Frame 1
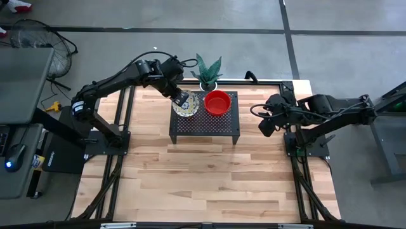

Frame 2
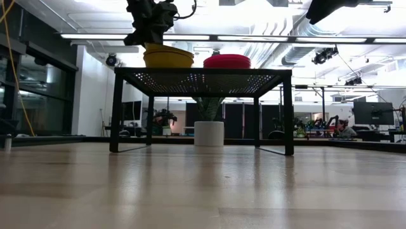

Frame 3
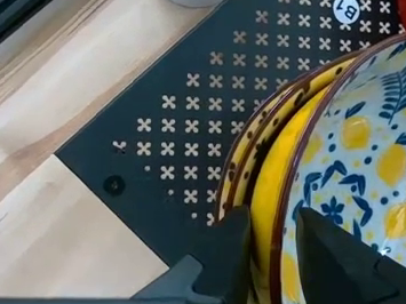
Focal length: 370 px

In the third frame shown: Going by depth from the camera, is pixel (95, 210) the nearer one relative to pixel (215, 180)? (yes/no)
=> No
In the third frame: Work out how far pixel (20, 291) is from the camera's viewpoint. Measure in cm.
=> 32.3 centimetres
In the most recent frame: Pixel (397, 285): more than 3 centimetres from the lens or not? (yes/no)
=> Yes
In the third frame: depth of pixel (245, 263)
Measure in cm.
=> 8.0 centimetres
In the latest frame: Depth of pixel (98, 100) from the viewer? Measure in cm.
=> 33.4 centimetres
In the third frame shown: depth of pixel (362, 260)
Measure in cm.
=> 6.9 centimetres
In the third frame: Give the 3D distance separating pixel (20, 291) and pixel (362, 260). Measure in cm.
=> 32.7 centimetres
